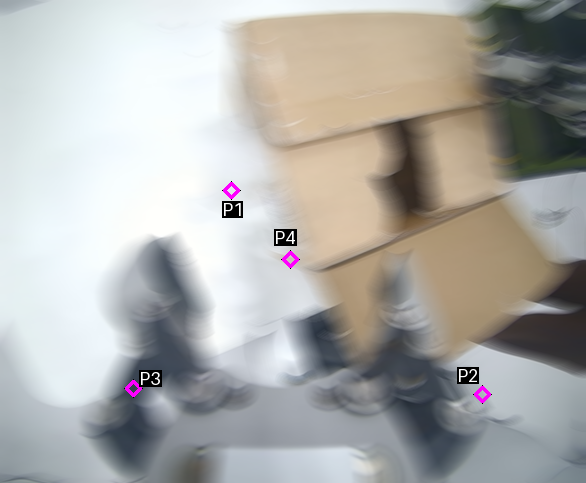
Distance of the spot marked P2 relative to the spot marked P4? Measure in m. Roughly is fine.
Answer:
2.05 meters
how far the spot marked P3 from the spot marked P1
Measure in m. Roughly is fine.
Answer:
0.31 meters
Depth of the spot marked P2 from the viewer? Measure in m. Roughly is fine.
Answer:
1.41 meters
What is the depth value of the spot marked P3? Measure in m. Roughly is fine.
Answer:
0.07 meters
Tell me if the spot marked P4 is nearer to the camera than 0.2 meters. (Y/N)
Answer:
N
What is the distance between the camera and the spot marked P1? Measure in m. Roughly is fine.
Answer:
0.35 meters
